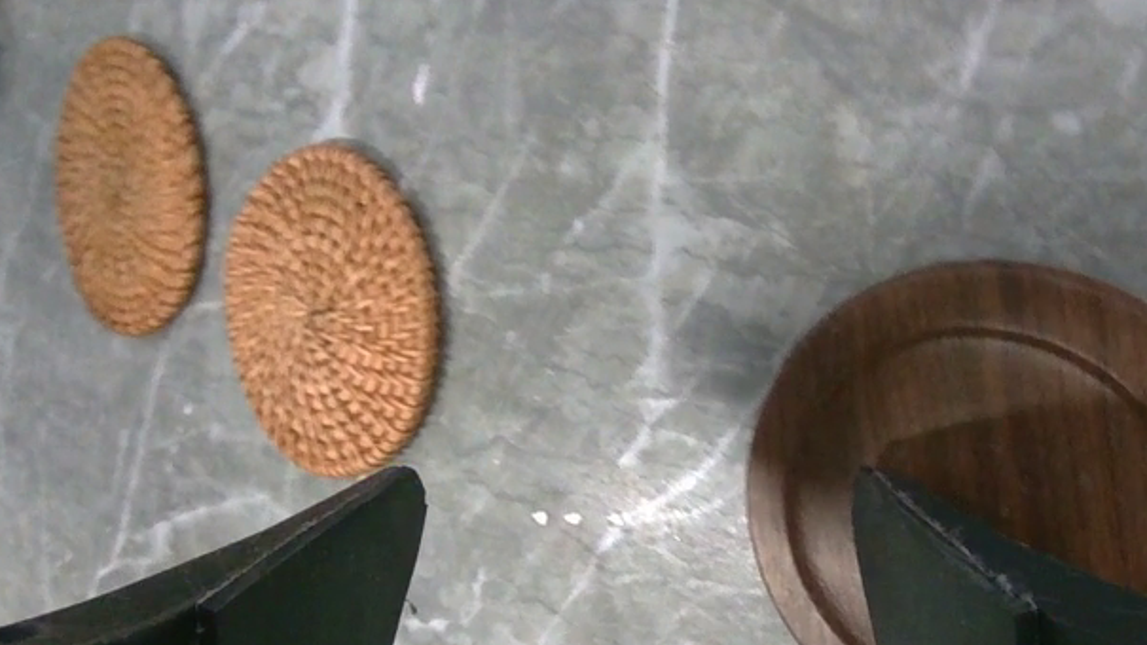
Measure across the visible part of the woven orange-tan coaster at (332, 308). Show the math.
True size ≈ 9.6 cm
Edges: (331, 145), (331, 475)
Size in pixels = 475 − 145 = 330 px
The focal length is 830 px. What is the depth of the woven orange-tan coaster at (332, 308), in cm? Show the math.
Distance from the camera = focal length × true size / size in pixels = 830 × 9.6 / 330 = 24.1 cm
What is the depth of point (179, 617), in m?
0.079
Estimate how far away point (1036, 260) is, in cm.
14.0
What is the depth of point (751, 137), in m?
0.166
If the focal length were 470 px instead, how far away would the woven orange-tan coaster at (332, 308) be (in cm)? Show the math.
Distance from the camera = focal length × true size / size in pixels = 470 × 9.6 / 330 = 13.7 cm
